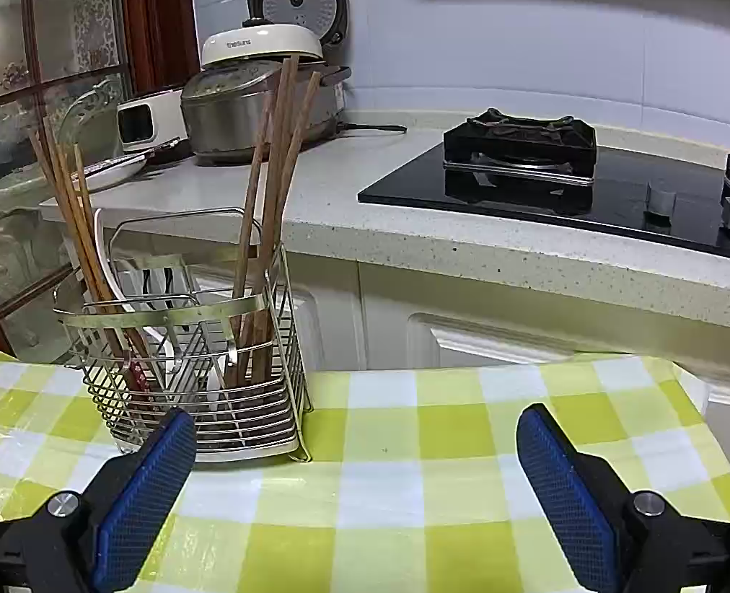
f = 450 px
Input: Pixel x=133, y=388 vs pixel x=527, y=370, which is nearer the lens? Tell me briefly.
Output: That's pixel x=133, y=388.
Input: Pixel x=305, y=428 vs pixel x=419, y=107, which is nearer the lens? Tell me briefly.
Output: That's pixel x=305, y=428.
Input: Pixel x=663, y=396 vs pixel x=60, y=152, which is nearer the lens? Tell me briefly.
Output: That's pixel x=60, y=152.
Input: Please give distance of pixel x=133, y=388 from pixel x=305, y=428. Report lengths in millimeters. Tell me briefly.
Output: Straight line: 136mm.
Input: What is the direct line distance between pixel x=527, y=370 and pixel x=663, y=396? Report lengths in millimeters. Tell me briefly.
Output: About 133mm, straight-line.
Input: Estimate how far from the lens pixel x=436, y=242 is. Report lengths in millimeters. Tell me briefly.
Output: 406mm from the camera.
